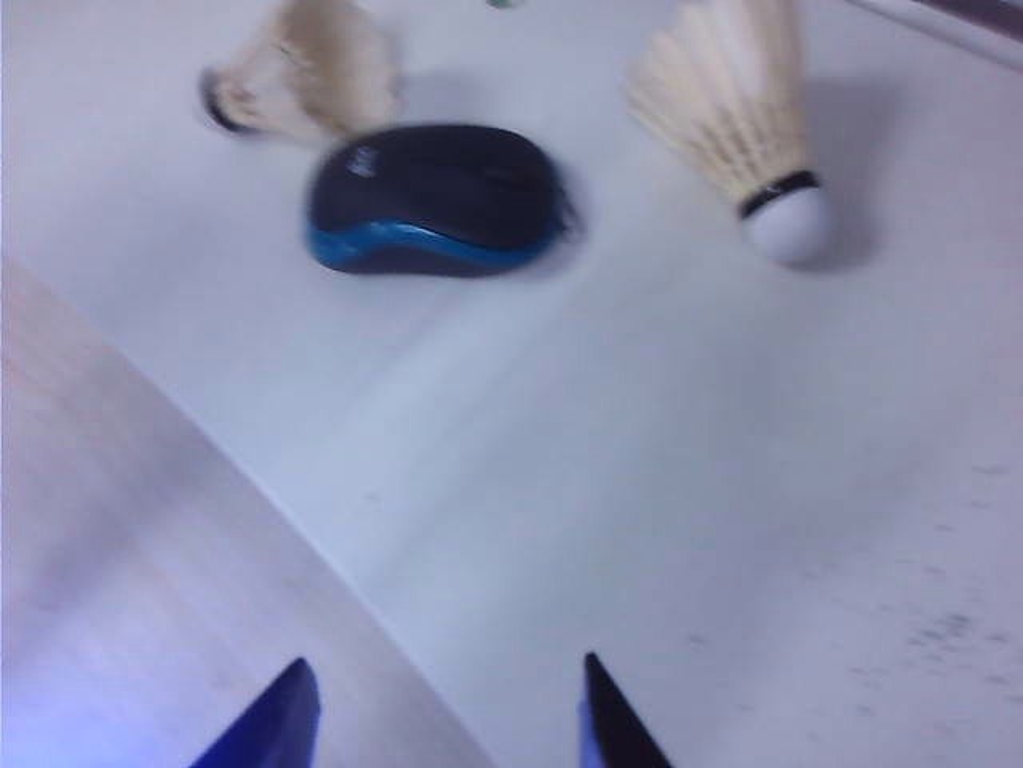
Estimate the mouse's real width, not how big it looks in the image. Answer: Roughly 5.4 centimetres.
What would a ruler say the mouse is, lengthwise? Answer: Roughly 9.2 centimetres.
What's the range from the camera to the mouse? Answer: Roughly 25.1 centimetres.
